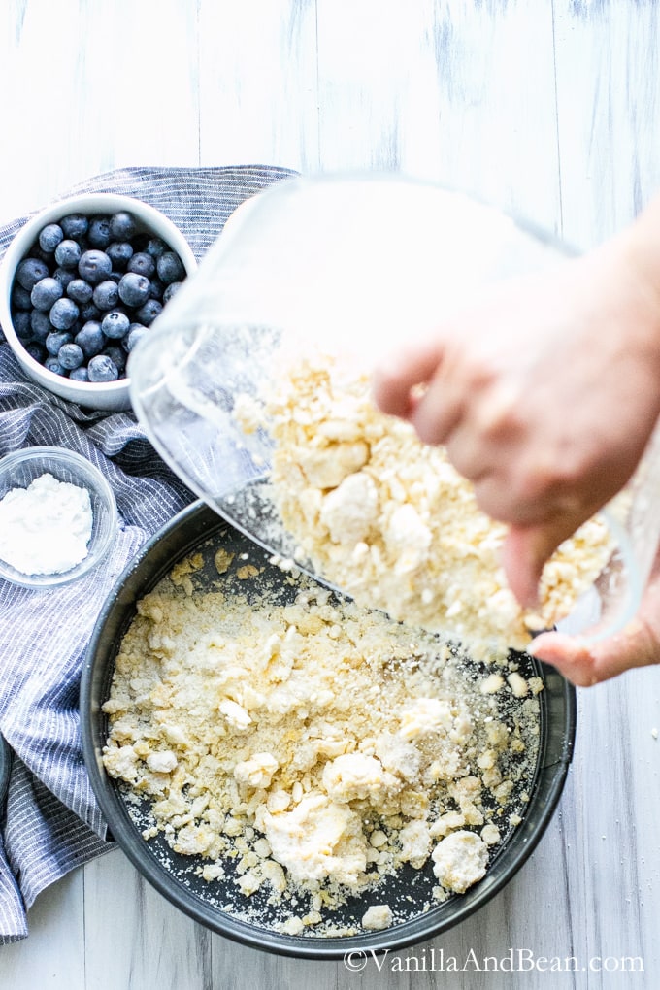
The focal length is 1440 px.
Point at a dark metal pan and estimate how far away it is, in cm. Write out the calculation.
Position in the image: (214, 894)
Edge pixels: (88, 648), (492, 894)
Span in pixels = sqrt((492 - 88)^2 + (894 - 648)^2) = 473 px
Actual span: about 23.5 cm
Depth = focal length * actual span / span in pixels = 1440 * 23.5 / 473 = 71.5 cm
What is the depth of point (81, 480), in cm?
76.8
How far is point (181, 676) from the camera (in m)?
0.735
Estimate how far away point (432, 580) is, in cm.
56.9
